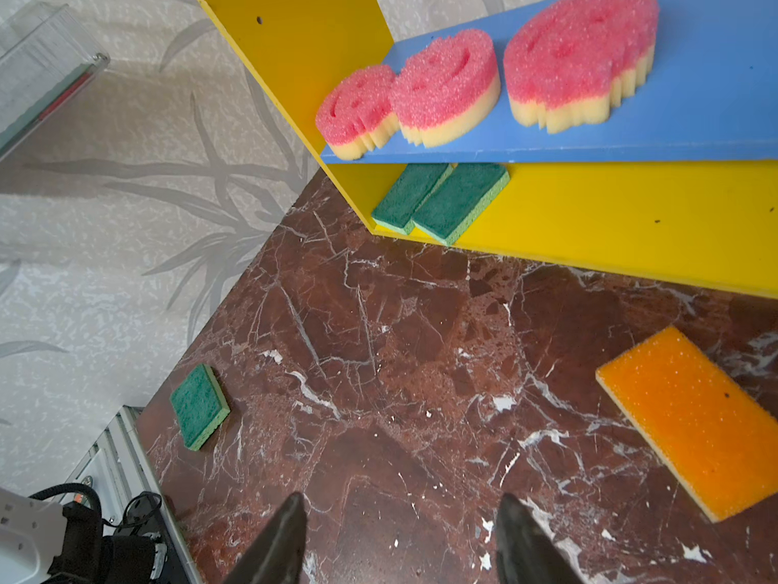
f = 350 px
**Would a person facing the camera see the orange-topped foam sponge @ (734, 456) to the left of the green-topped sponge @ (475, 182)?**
Yes.

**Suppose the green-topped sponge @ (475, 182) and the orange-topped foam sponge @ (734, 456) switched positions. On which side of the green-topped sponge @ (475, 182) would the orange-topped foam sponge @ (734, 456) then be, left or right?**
Left.

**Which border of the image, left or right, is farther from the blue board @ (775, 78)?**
Left.

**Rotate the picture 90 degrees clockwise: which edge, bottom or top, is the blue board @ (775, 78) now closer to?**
Bottom.

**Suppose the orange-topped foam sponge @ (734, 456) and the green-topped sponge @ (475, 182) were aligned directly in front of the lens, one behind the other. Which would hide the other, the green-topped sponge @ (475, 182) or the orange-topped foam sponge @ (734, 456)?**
The orange-topped foam sponge.

